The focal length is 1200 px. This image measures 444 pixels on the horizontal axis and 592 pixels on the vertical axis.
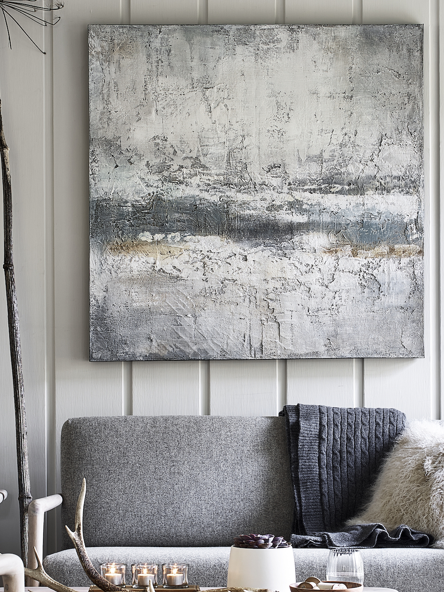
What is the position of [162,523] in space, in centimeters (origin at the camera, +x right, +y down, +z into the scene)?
(-20, 77, 402)

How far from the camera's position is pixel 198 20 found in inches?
173

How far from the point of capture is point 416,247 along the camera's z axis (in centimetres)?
428

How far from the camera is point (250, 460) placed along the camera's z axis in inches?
161

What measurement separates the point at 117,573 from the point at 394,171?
192 cm

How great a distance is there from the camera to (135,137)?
4.33 meters

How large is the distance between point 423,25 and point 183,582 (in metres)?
2.29

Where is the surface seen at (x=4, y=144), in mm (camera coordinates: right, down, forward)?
(-735, -510, 4163)

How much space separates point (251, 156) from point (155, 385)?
34.9 inches

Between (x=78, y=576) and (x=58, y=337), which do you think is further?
(x=58, y=337)

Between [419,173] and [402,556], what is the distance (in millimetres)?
1434

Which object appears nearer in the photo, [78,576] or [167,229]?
[78,576]

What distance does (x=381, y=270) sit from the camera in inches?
168

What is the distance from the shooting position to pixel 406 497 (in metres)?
3.82

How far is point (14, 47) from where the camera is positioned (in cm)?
439

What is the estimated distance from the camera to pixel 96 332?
429 cm

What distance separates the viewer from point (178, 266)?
14.1 feet

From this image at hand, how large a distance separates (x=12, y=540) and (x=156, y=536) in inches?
23.9

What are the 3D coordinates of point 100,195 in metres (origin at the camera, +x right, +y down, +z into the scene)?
(-0.43, -0.35, 4.32)

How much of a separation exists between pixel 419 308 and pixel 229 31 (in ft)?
3.91
